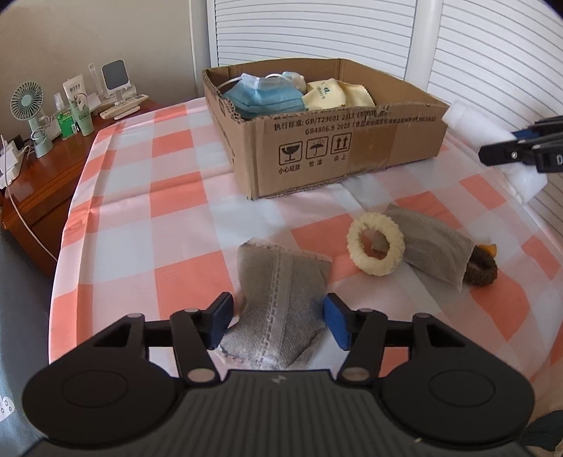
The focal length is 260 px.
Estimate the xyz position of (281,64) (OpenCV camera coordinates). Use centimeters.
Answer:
(0.4, -28.0, 36.2)

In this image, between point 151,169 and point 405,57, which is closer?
point 151,169

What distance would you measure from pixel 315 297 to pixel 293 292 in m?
0.013

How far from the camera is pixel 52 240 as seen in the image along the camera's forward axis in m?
0.419

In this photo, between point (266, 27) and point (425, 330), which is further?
point (266, 27)

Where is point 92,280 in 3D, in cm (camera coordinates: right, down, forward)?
(-15.0, 3.6, 17.1)

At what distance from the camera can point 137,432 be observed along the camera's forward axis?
36 millimetres

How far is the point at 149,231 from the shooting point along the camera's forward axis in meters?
0.208

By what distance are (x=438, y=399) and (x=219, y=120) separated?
297mm

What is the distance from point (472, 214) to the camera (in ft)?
0.736

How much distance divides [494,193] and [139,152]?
0.464 metres

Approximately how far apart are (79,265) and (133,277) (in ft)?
0.195

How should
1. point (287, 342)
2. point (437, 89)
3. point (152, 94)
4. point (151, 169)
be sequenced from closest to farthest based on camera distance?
point (287, 342) → point (151, 169) → point (437, 89) → point (152, 94)

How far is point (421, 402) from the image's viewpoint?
45mm

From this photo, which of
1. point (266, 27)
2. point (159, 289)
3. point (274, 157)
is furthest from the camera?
point (266, 27)

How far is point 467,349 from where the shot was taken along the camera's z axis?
6.0 cm

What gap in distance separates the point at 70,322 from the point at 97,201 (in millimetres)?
136

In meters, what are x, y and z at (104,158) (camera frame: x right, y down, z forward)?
(-0.237, -0.107, 0.290)

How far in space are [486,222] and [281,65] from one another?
373 mm

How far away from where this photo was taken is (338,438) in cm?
3.9

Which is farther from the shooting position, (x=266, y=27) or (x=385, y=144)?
(x=266, y=27)

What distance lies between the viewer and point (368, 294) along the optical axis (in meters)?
0.171

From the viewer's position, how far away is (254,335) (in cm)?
13.1
